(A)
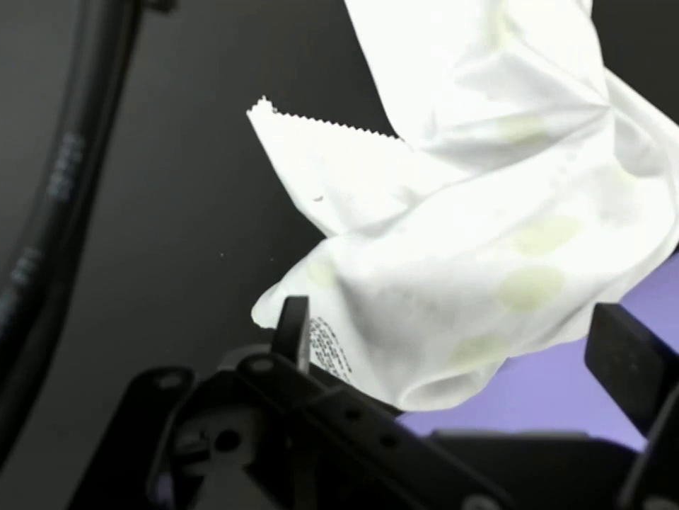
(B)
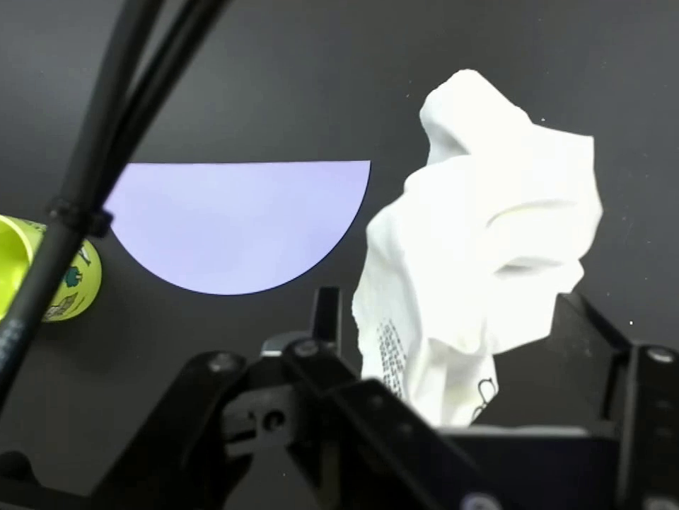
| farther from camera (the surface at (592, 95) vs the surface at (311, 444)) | the surface at (592, 95) |
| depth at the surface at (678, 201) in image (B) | 0.439 m |
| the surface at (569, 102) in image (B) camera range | 0.455 m |
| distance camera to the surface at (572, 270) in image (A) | 0.183 m |
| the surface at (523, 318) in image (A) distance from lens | 0.188 m |
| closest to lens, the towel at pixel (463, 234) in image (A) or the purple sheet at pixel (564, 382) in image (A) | the towel |
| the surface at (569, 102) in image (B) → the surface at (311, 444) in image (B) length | 0.438 m |
